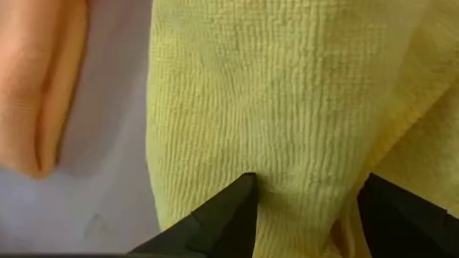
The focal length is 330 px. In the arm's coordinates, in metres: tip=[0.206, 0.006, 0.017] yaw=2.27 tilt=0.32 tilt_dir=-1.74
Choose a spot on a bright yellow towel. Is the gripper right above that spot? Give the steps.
Bright yellow towel: pixel (355, 60)
Going straight down, the gripper lands at: (309, 186)
Error right in the image ≈ 0.014 m
Error up in the image ≈ 0.039 m
Image right, in the arm's axes = (cos(yaw), sin(yaw)) = (cos(2.27), sin(2.27)) = (-0.644, 0.765)
Image up, in the arm's axes = (-sin(yaw), cos(yaw)) = (-0.765, -0.644)
Move = error right * image right + error up * image up = 0.014 * (-0.644, 0.765) + 0.039 * (-0.765, -0.644) = (-0.039, -0.014) m
Target = tip + move = (0.206, 0.006) + (-0.039, -0.014) = (0.167, -0.008) m
Length of the move = sqrt((-0.039)^2 + (-0.014)^2) = 0.041 m
Lined up (within 0.02 m)? 0.041 >= 0.02, so no
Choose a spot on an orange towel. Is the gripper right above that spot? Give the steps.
Orange towel: pixel (20, 0)
Going straight down, the gripper lands at: (309, 186)
Error right in the image ≈ -0.122 m
Error up in the image ≈ 0.070 m
Image right, in the arm's axes = (cos(yaw), sin(yaw)) = (cos(2.27), sin(2.27)) = (-0.644, 0.765)
Image up, in the arm's axes = (-sin(yaw), cos(yaw)) = (-0.765, -0.644)
Move = error right * image right + error up * image up = -0.122 * (-0.644, 0.765) + 0.070 * (-0.765, -0.644) = (0.025, -0.138) m
Target = tip + move = (0.206, 0.006) + (0.025, -0.138) = (0.231, -0.132) m
Length of the move = sqrt(0.025^2 + (-0.138)^2) = 0.140 m
Lined up (within 0.02 m)? 0.140 >= 0.02, so no
